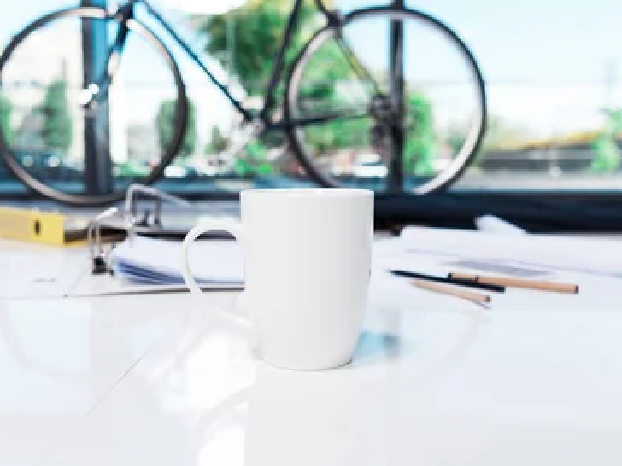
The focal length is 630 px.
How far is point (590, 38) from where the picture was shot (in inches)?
85.7

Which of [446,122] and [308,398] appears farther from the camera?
[446,122]

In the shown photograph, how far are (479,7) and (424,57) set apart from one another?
26 cm

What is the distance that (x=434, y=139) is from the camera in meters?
2.22

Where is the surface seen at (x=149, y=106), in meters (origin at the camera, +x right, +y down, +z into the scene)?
(-0.54, -0.42, 2.11)

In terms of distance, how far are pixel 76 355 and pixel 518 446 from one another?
336 millimetres

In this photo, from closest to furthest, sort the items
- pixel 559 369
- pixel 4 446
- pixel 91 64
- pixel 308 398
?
pixel 4 446 < pixel 308 398 < pixel 559 369 < pixel 91 64

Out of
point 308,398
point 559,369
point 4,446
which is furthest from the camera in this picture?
point 559,369

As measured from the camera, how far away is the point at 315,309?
16.8 inches

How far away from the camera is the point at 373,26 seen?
80.2 inches

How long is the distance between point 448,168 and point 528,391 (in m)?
1.64

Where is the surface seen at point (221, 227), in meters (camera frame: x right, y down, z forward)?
(-0.06, 0.00, 0.45)

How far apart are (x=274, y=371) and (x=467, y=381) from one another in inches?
5.4

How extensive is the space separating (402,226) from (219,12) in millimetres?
1146

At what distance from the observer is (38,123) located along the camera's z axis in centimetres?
211

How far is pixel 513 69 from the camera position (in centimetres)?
221

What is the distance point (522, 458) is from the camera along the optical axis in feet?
1.09

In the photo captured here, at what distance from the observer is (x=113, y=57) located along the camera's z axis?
72.0 inches

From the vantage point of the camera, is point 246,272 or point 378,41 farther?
point 378,41

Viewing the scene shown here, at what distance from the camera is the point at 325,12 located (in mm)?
1924

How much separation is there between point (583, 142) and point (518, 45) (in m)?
0.44

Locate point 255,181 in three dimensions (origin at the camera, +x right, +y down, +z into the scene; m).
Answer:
(-0.18, -0.17, 2.08)
